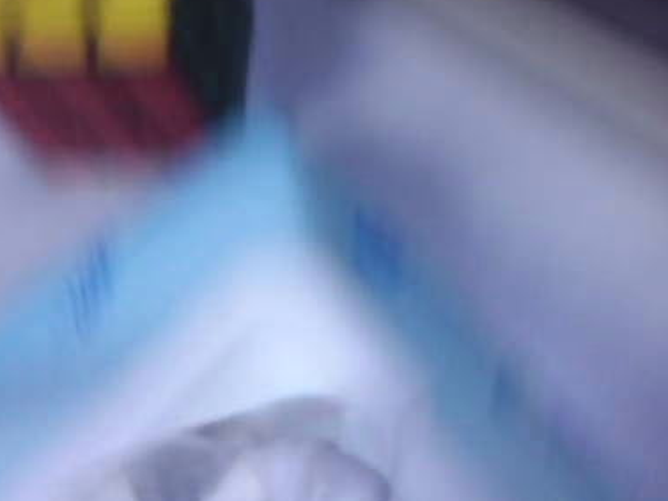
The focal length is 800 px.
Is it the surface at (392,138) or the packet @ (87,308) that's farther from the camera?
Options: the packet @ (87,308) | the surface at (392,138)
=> the surface at (392,138)
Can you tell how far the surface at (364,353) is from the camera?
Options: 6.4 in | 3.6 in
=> 6.4 in
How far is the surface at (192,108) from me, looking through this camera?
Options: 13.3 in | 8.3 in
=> 8.3 in
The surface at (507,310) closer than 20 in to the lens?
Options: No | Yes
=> Yes
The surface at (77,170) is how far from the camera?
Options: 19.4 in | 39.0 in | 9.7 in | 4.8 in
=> 9.7 in
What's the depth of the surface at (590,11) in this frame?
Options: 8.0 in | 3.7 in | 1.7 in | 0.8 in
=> 8.0 in
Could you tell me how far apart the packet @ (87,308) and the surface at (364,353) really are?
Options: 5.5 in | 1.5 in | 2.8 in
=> 2.8 in
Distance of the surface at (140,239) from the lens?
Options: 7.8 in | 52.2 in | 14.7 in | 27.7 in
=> 7.8 in
